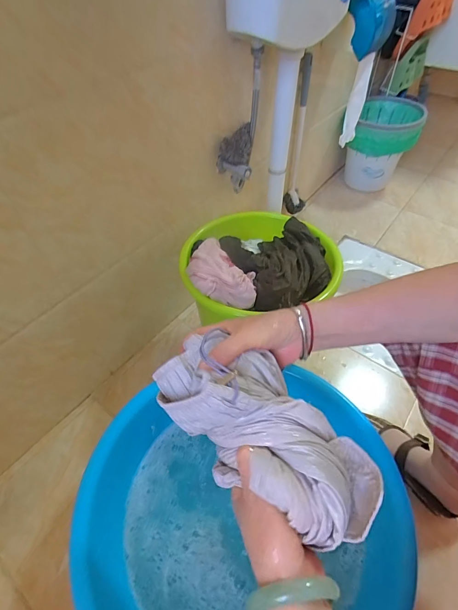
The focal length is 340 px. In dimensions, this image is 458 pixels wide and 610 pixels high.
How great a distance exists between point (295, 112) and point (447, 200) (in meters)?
0.759

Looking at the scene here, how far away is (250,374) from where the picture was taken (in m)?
0.321

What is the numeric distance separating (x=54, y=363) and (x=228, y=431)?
51.6 centimetres

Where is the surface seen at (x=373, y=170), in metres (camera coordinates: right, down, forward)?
(0.536, -0.499, 1.245)

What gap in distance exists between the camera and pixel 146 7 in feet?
1.618

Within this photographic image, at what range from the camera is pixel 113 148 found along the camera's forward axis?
562 mm

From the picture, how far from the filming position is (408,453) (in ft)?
2.118

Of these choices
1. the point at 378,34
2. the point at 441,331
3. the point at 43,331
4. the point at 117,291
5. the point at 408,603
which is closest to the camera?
the point at 441,331

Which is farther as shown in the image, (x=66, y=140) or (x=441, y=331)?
(x=66, y=140)

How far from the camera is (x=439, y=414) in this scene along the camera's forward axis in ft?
1.375

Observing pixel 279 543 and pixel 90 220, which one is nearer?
pixel 279 543

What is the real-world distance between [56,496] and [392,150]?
139.0 cm

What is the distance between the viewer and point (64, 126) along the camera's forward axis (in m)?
0.482

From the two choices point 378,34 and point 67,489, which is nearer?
point 67,489

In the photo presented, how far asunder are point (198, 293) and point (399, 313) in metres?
0.343

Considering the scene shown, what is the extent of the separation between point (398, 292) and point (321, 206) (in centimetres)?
100.8

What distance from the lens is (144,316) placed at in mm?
855

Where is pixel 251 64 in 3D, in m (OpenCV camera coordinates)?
(0.047, -0.501, 0.701)

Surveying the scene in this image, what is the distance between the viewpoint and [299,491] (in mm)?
251

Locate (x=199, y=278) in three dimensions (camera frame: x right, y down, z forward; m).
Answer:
(-0.051, -0.047, 0.590)

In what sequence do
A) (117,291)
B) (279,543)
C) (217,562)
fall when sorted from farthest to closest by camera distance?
1. (117,291)
2. (217,562)
3. (279,543)

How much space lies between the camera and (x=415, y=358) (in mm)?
439

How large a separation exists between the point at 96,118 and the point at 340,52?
0.721m
